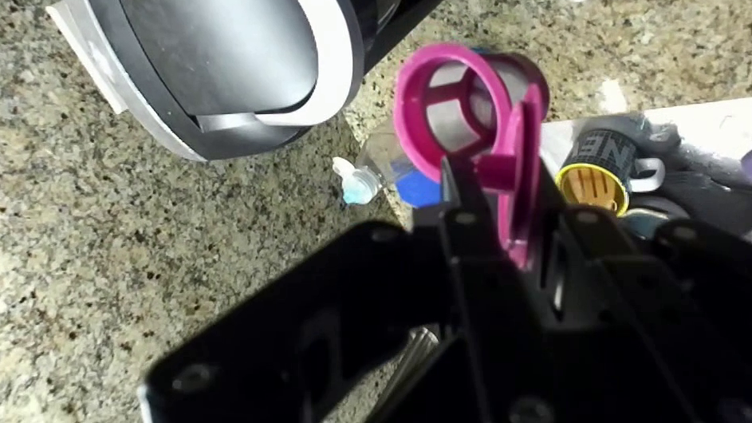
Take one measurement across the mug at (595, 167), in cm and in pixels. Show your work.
Physical span ≈ 10.0 cm
Endpoints: (569, 154), (642, 192)
Span in pixels = √((642 - 569)² + (192 - 154)²) = 82 px
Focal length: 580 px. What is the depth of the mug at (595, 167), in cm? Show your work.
Depth = focal length · physical span / span in pixels = 580 · 10.0 / 82 = 70.7 cm
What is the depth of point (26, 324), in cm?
51.4
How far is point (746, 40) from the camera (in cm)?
49.1
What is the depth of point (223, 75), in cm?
36.7
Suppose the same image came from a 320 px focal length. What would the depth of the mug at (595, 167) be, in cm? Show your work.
Depth = focal length · physical span / span in pixels = 320 · 10.0 / 82 = 39.0 cm
